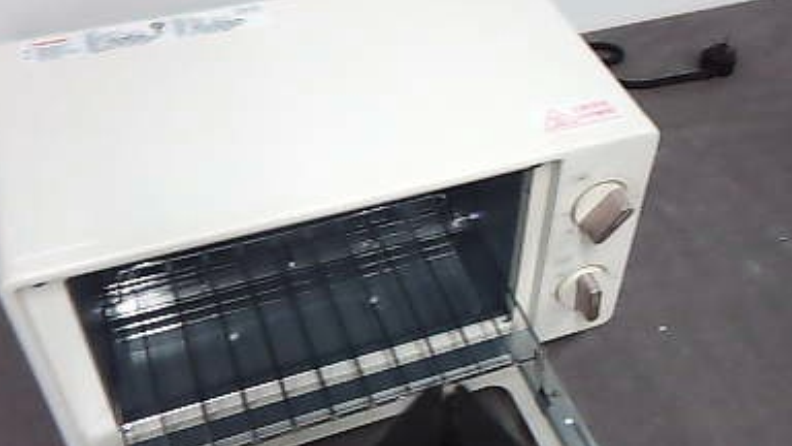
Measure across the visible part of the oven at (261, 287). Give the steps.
Physical size: about 36.1 cm
Edge pixels: (11, 318), (629, 244)
Size in the image = sqrt((629 - 11)^2 + (318 - 244)^2) = 622 px
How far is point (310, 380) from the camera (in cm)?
60.2
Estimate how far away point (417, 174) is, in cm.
50.3
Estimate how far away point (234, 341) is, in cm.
63.2
